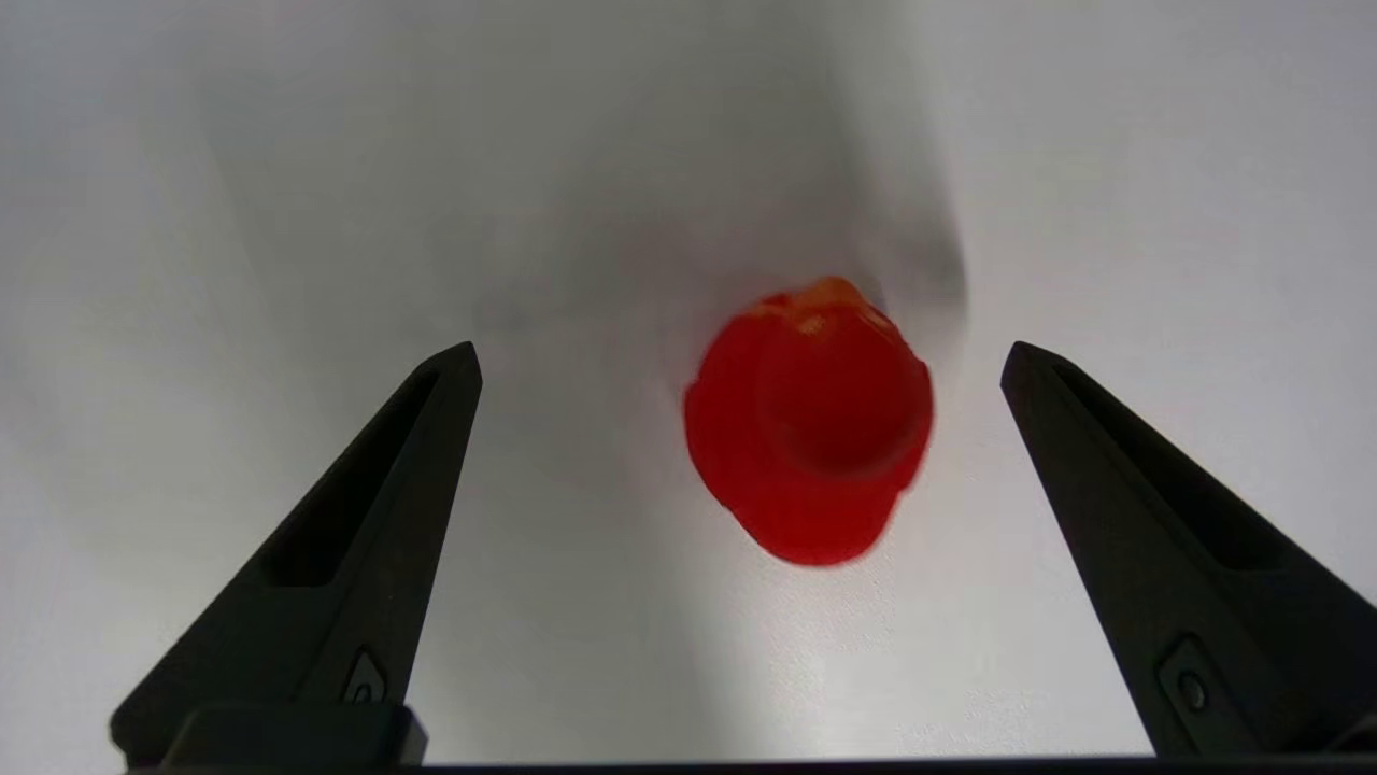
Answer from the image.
the duck distance from viewpoint = 10 centimeters
the white table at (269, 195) distance from viewpoint = 12 centimeters
the duck width estimate = 4 centimeters
measured distance the white table to the duck at (809, 424) = 10 centimeters
